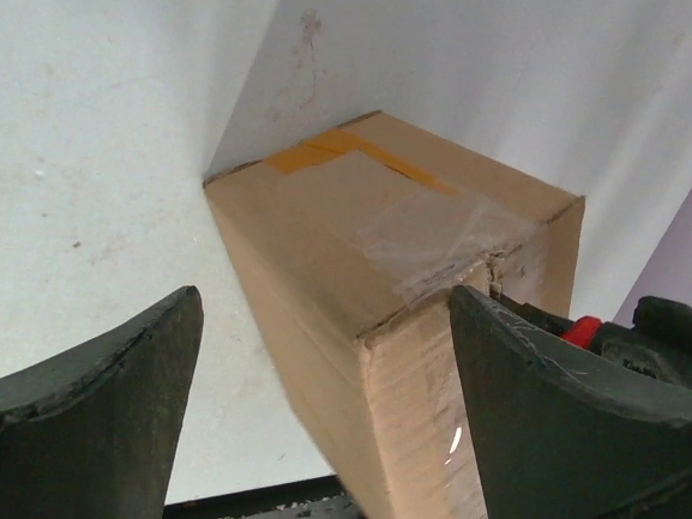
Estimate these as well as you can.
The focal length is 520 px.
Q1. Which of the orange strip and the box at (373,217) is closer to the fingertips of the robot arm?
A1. The box.

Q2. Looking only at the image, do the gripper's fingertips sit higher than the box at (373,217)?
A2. No.

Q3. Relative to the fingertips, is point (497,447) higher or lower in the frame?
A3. Lower.

